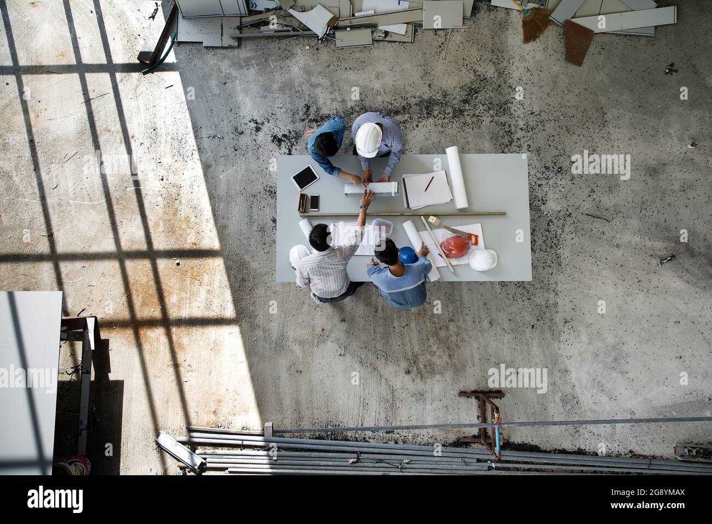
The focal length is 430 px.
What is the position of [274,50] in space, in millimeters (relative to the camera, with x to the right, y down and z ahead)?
(-883, -2282, 4660)

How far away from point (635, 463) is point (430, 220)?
3.14 m

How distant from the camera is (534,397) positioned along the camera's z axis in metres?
4.30

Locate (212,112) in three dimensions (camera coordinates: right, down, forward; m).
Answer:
(-1.53, -1.59, 4.61)

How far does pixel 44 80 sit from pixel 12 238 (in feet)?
5.73

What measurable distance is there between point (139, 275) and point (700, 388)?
18.8 feet

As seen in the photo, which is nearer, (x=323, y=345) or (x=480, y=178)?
(x=480, y=178)

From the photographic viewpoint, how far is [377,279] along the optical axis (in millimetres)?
3270

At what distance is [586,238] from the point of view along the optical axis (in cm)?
440

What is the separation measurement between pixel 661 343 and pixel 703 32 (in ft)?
10.8

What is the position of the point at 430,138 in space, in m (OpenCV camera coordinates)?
(0.78, -1.28, 4.52)

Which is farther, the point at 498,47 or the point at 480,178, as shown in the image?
the point at 498,47

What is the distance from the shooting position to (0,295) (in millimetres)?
3639

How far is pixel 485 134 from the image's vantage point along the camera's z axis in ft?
14.8

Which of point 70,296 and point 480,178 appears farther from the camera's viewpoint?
point 70,296

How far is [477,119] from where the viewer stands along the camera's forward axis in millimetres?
4543

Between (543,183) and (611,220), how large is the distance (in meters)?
0.78

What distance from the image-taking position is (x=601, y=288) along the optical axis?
436 centimetres

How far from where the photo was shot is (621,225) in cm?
440

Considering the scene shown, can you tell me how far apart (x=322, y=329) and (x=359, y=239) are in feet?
4.77
